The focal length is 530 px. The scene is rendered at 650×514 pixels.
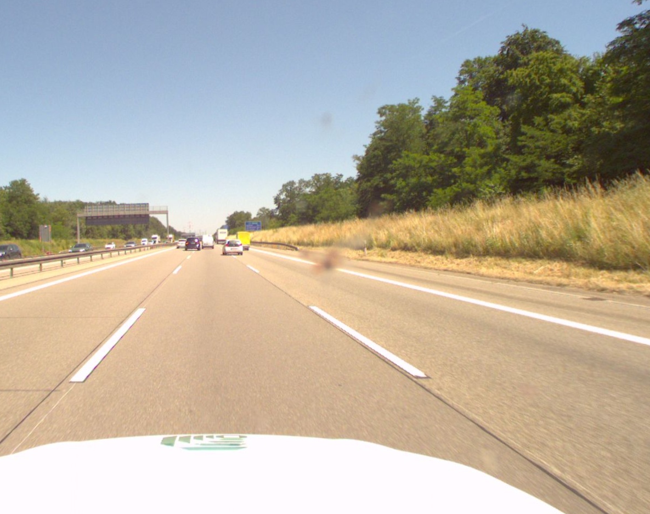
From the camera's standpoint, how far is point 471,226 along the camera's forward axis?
2760cm

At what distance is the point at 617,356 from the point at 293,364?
154 inches

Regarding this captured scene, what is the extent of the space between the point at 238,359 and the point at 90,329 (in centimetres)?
321

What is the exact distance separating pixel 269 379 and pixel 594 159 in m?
39.8

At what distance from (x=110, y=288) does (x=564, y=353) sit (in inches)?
475

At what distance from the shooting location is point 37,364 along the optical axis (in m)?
5.82

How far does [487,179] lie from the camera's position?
47358mm

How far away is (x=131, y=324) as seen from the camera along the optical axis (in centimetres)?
885

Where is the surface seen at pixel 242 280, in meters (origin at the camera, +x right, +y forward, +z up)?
(-2.99, 18.18, -0.81)

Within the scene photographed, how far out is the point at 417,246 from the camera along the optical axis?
3246cm

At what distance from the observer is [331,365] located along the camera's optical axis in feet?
20.9

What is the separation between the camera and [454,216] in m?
32.4

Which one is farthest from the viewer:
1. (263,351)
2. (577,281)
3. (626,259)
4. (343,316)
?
(626,259)

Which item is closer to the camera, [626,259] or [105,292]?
[105,292]

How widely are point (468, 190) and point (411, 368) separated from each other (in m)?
46.0

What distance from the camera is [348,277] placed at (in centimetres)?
1975

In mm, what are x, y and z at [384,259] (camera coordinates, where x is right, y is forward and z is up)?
(2892, 31770, -111)

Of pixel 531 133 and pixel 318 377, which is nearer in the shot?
pixel 318 377

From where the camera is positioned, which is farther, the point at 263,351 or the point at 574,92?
the point at 574,92

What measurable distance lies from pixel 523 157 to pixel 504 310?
124 ft

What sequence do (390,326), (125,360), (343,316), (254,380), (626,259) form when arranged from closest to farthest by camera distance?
(254,380) < (125,360) < (390,326) < (343,316) < (626,259)

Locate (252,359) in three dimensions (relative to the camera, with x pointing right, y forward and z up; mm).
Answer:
(-963, 6613, -1244)

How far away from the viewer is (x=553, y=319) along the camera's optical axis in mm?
10554
